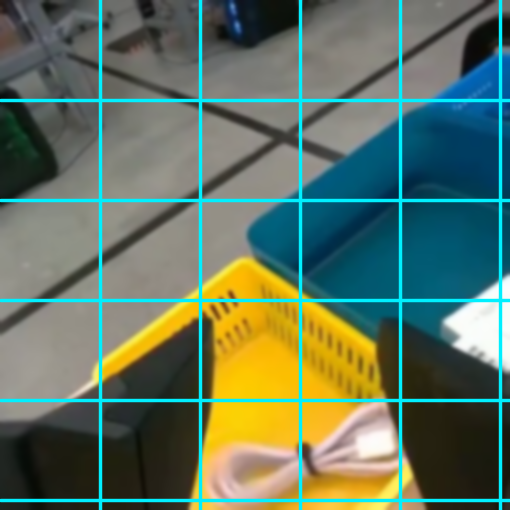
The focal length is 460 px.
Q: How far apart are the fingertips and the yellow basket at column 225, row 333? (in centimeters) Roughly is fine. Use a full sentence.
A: The separation between the fingertips and the yellow basket at column 225, row 333 measures 18 cm.
